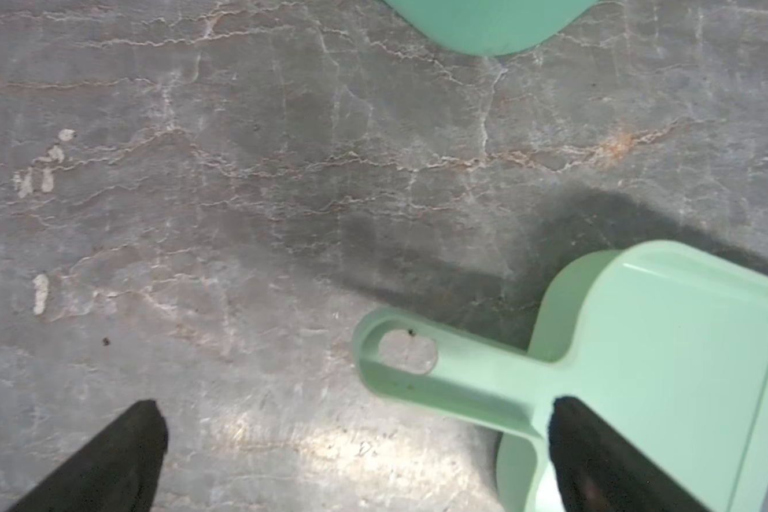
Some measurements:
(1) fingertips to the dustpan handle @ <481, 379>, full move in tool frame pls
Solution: right: 5.1 centimetres / down: 3.2 centimetres / forward: 4.0 centimetres
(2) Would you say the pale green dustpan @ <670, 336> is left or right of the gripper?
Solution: right
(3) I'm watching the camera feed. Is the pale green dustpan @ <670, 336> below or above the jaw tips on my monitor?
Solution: above
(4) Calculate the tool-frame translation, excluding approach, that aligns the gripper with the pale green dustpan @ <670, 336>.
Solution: right: 14.9 centimetres / down: 4.3 centimetres
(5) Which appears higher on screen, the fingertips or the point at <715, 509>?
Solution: the fingertips
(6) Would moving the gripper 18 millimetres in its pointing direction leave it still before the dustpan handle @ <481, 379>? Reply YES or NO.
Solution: YES
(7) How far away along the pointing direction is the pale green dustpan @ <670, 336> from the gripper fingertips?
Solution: 7.1 centimetres
